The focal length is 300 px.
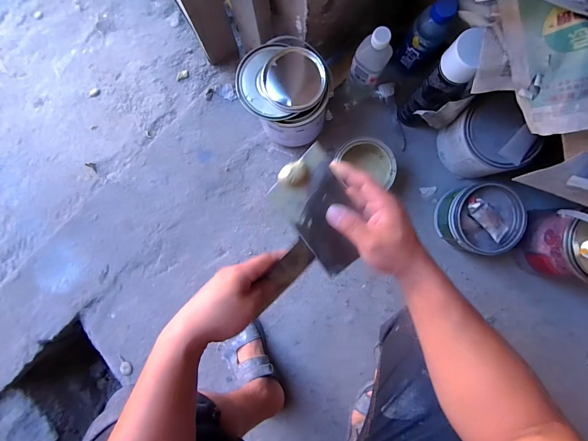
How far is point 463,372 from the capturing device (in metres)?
0.323

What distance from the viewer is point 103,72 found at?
826 mm

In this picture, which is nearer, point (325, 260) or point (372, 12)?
point (325, 260)

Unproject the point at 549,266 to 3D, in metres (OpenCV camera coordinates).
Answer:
(0.523, 0.095, 0.624)

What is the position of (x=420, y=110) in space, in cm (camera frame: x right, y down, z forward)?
(25.3, -21.9, 60.8)

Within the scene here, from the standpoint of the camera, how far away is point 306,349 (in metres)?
0.743

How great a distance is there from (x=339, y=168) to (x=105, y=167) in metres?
0.679

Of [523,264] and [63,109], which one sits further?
[63,109]

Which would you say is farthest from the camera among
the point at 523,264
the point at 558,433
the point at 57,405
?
the point at 57,405

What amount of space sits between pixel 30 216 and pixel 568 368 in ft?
4.532

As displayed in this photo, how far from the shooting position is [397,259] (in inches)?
12.44

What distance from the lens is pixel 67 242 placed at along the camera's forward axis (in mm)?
751

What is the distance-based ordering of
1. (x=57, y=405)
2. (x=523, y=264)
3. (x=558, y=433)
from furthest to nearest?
(x=57, y=405), (x=523, y=264), (x=558, y=433)

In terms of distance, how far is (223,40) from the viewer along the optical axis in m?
0.696

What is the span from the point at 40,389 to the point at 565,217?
50.67 inches

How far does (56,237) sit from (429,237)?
0.920 m

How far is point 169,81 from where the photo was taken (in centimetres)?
78.8

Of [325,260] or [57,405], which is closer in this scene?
[325,260]

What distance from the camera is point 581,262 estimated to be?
573 mm

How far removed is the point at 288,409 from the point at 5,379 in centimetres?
68.5

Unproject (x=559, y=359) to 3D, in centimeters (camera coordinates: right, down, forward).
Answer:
(64.6, 33.8, 74.1)

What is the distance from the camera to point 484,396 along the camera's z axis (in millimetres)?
314

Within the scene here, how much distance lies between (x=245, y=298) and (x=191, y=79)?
2.179ft
